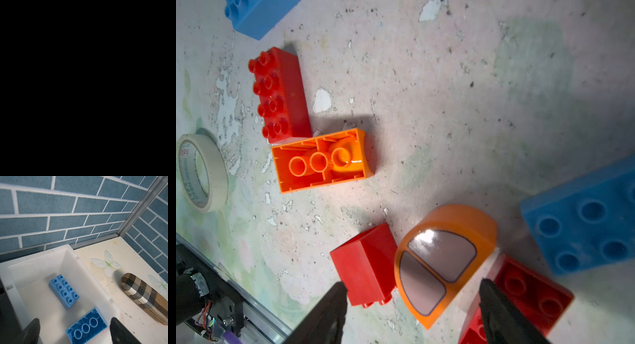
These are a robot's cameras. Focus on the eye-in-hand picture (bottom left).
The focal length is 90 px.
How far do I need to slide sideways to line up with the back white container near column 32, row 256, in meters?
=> Roughly 0.07 m to the left for the back white container near column 32, row 256.
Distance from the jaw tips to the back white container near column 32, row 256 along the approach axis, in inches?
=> 3 in more.
